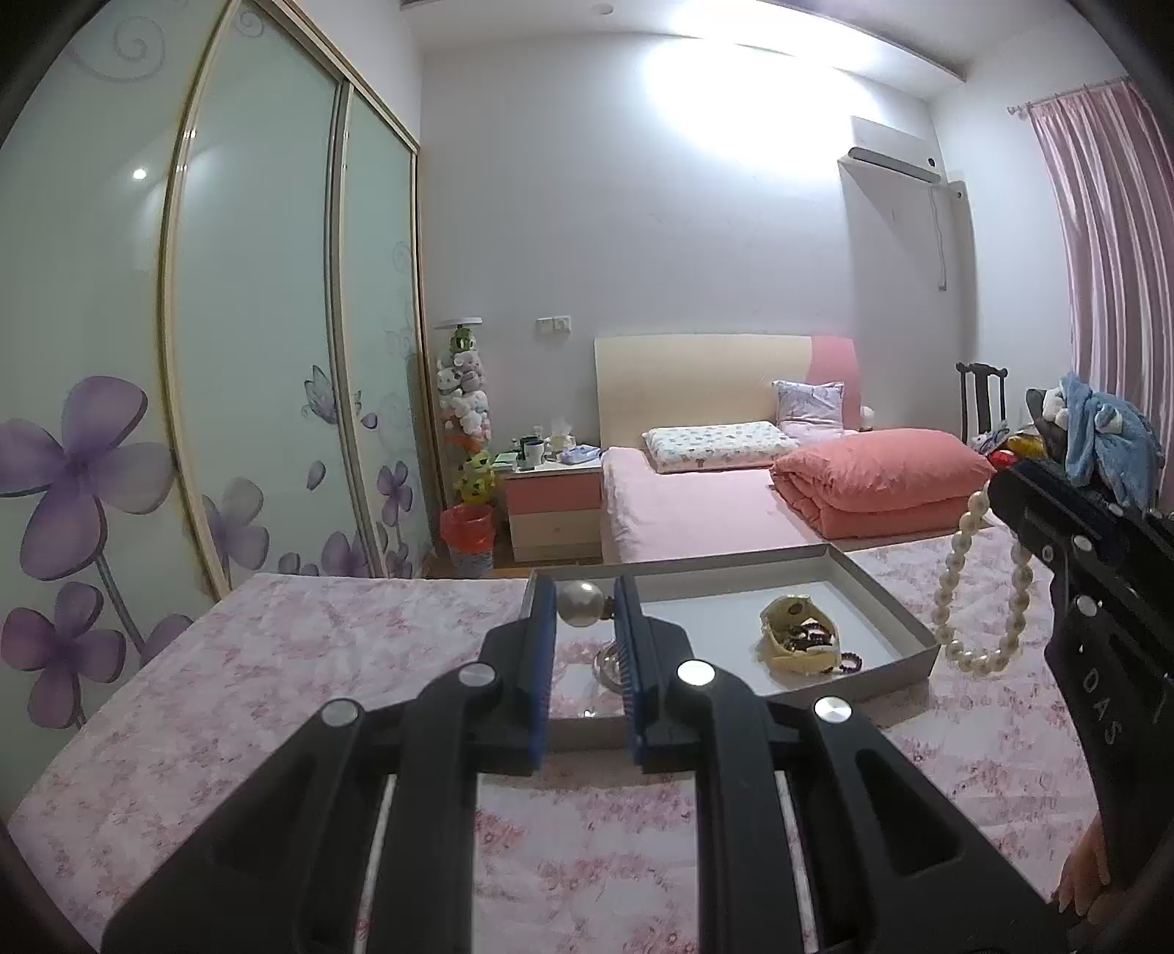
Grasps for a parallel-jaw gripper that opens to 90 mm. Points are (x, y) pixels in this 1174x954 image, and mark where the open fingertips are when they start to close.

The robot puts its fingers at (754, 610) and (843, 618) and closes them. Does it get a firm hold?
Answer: No

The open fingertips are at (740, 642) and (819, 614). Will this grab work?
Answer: Yes

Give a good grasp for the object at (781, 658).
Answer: [[745, 641], [847, 656]]

